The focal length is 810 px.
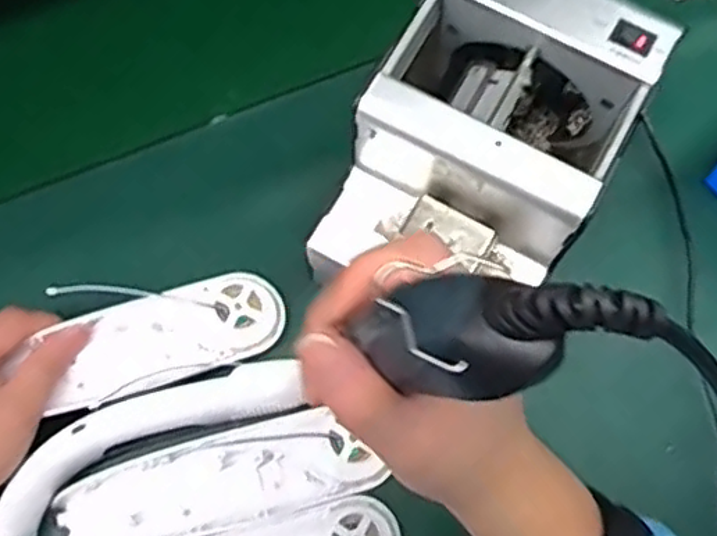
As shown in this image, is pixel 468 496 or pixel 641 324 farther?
pixel 468 496

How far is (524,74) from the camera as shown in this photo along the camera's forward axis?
419mm

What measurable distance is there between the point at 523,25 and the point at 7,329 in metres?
0.322

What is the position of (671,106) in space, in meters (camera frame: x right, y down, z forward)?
(0.216, -0.112, 0.559)

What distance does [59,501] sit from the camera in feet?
1.550

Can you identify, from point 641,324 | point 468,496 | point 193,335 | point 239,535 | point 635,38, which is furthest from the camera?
point 193,335

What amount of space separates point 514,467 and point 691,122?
34.2 centimetres

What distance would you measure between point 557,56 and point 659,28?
51 millimetres

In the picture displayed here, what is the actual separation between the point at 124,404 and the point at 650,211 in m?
0.352

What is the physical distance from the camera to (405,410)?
0.920 feet

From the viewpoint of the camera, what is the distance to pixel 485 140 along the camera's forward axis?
15.40 inches

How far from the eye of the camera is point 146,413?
17.96 inches

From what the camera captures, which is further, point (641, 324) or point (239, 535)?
point (239, 535)

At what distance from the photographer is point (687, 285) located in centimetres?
52.1

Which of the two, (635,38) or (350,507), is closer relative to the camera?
(635,38)

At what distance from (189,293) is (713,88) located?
1.261ft

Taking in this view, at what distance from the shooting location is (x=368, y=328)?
0.278m

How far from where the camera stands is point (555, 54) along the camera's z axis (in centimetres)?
42.7

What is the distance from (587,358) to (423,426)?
10.72 inches

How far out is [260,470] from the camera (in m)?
0.466

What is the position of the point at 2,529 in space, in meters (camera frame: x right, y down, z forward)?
(-0.191, 0.141, 0.439)

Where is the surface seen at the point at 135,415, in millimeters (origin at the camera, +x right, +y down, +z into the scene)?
(-124, 83, 456)

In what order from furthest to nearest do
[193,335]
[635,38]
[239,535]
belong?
1. [193,335]
2. [239,535]
3. [635,38]
